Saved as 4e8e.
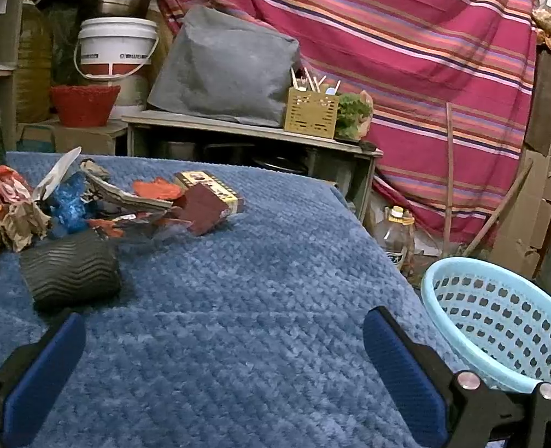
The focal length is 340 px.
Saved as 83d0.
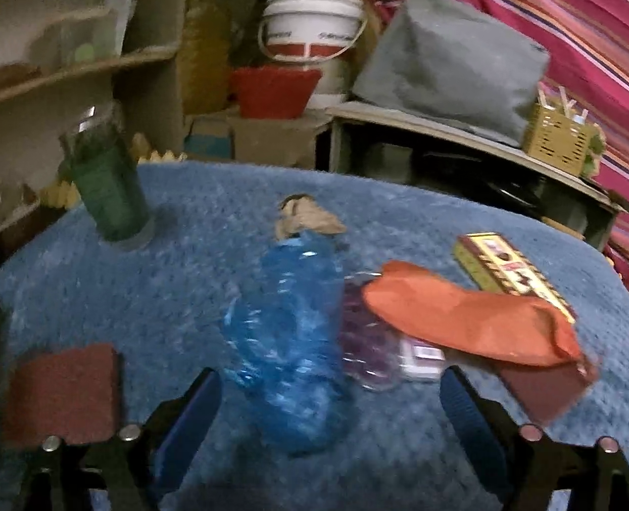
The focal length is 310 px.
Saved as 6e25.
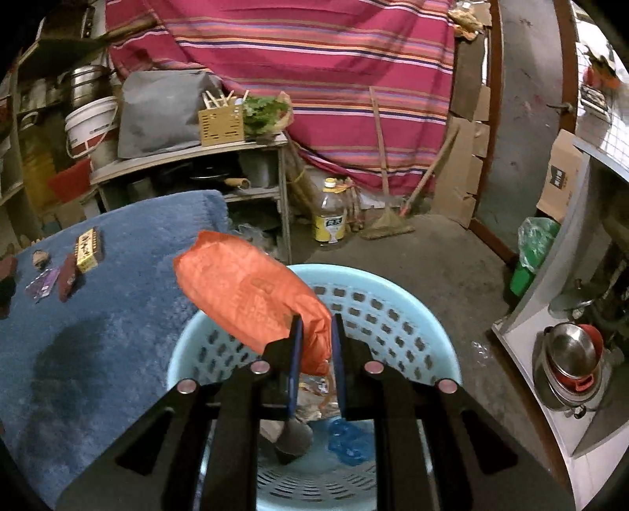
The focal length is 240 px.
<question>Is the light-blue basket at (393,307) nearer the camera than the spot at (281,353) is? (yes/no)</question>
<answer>No</answer>
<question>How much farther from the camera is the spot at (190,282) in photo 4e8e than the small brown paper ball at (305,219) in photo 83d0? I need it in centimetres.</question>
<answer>5.3</answer>
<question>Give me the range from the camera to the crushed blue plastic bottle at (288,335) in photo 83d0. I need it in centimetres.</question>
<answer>13.7</answer>
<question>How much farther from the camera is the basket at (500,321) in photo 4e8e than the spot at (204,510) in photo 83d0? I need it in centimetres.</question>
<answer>31.3</answer>
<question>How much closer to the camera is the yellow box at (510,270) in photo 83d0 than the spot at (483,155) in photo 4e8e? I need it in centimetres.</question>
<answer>117.3</answer>
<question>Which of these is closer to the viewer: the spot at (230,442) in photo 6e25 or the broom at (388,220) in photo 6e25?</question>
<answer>spot at (230,442) in photo 6e25</answer>
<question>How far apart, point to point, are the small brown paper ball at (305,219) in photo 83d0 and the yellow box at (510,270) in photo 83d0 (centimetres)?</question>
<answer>17.2</answer>
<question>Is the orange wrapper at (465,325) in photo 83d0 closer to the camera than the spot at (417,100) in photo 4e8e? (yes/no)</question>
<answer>Yes</answer>
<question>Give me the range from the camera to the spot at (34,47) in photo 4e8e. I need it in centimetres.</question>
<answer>78.3</answer>
